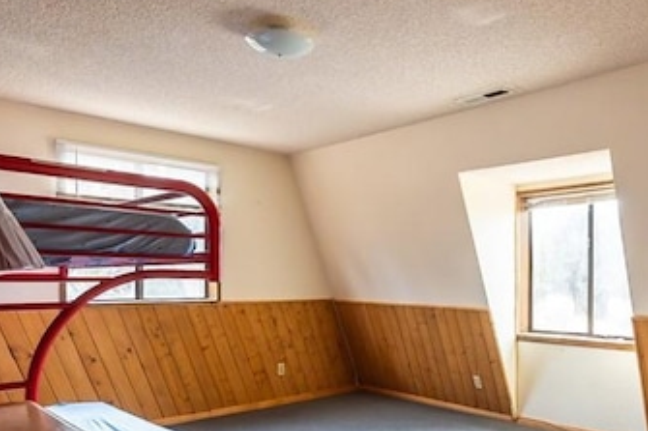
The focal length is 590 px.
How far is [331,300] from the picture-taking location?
574 cm

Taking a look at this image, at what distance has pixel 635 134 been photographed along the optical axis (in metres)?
3.01

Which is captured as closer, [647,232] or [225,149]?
[647,232]

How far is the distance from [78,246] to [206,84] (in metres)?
1.54

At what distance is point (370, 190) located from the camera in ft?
15.7

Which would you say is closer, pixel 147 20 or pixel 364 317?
pixel 147 20

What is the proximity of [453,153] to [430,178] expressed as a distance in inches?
12.4

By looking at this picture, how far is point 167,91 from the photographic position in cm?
368

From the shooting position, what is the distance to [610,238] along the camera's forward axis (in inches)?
157

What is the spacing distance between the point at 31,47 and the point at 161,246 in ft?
4.57

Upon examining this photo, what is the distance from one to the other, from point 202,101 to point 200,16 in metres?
1.24

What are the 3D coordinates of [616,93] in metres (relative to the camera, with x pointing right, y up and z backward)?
(1.53, 0.64, -2.99)

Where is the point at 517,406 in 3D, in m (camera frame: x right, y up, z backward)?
(1.55, -1.53, -4.42)

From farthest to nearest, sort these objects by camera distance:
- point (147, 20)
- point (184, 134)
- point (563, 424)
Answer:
1. point (184, 134)
2. point (563, 424)
3. point (147, 20)

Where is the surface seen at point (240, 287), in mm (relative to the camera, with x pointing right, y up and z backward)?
(-680, -625, -5136)

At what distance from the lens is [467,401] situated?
4.79m

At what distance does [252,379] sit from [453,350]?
175 cm

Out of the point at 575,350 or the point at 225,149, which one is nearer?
the point at 575,350

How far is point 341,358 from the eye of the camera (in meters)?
5.79

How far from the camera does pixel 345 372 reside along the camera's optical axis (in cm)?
579

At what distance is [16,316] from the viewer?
4149 millimetres

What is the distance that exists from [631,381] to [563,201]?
4.56 feet

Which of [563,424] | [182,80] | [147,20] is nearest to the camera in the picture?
[147,20]
